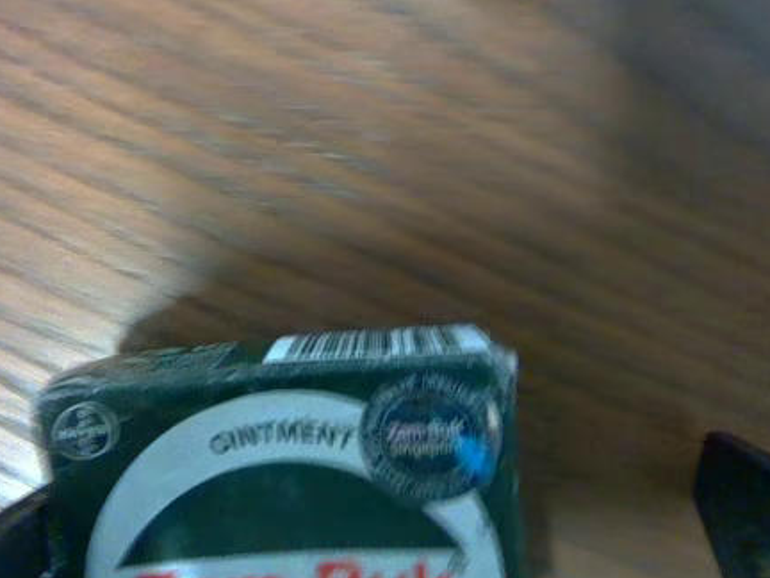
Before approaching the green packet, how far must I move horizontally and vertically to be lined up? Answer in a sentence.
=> For a straight-on approach to the green packet, shift the end effector 0.5 inches to the left and 0.8 inches up.
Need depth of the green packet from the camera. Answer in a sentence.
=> From where the picture was taken, the green packet is about 2.8 inches away.
